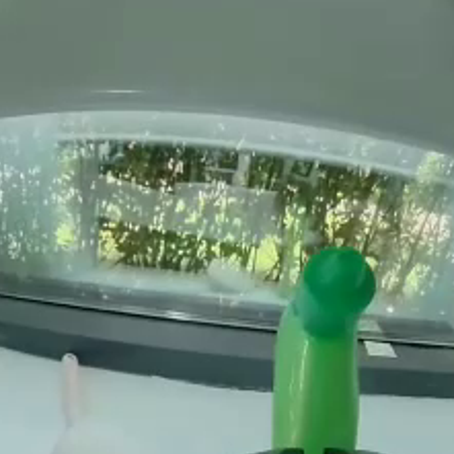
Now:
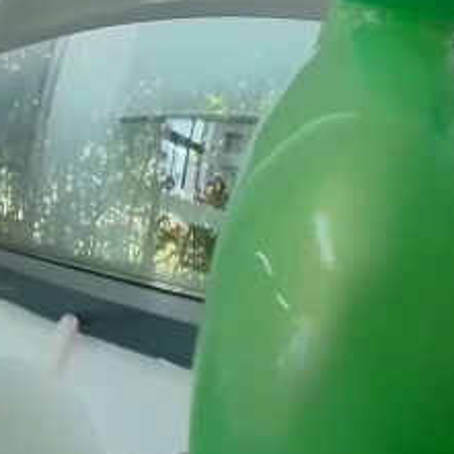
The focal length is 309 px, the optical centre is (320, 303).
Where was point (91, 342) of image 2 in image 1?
[93, 372]
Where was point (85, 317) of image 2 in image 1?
[82, 353]
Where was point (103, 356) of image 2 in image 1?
[110, 385]
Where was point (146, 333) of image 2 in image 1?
[142, 359]
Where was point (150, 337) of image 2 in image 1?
[146, 362]
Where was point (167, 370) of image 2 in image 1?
[162, 386]
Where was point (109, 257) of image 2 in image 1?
[79, 280]
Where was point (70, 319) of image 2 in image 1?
[71, 358]
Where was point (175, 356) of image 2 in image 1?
[167, 372]
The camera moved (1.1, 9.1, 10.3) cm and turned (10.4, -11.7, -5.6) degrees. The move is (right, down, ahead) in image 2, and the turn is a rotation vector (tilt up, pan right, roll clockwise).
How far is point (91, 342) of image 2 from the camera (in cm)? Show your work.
Same point in image 1: (93, 372)
Lens distortion: too large to triangulate
Depth by eye ≈ 28.4 cm
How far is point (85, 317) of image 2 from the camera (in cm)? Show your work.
Same point in image 1: (82, 353)
Lens distortion: too large to triangulate
Depth by eye ≈ 28.8 cm
